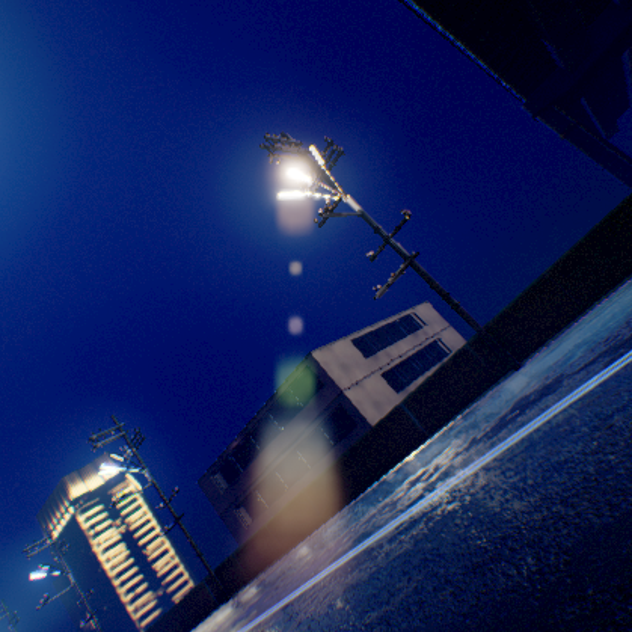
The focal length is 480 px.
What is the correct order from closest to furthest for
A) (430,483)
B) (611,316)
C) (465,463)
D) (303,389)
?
1. (465,463)
2. (430,483)
3. (611,316)
4. (303,389)

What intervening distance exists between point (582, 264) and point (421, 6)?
1679 centimetres

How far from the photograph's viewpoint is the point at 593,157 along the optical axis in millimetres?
41174

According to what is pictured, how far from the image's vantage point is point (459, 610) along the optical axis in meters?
2.82

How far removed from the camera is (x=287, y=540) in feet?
61.9

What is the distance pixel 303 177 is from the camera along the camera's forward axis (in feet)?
44.4

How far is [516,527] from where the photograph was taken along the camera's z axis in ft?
10.7

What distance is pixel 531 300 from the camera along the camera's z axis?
491 inches

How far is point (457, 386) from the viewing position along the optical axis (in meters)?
14.0

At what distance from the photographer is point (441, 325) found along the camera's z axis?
43391mm

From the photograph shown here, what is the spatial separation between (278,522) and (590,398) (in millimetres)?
16519

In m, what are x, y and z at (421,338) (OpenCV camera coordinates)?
(8.42, 1.72, 39.29)

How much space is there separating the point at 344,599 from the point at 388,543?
0.98 metres

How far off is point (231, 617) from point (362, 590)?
10053 millimetres

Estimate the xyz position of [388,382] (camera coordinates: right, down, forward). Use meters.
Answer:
(4.99, 4.54, 34.11)

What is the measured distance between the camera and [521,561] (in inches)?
108

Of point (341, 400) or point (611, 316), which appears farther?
point (341, 400)

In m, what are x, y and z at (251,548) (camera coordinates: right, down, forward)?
(-2.68, 9.43, 20.11)

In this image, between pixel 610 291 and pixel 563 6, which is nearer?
pixel 610 291

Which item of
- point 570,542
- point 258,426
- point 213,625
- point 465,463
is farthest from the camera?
point 258,426

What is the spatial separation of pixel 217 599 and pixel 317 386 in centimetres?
1259

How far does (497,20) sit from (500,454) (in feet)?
98.5

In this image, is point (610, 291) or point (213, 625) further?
point (213, 625)
